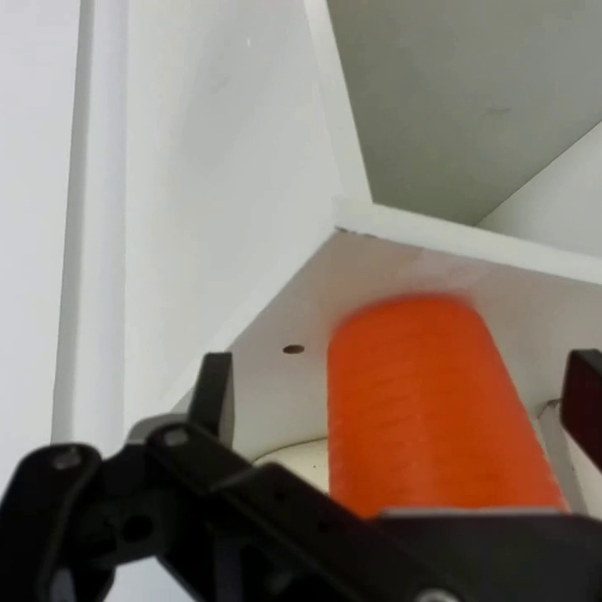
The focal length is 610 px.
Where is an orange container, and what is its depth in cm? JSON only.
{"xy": [435, 446], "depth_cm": 16.9}
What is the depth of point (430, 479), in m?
0.163
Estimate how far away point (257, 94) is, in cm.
27.6
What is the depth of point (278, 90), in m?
0.256
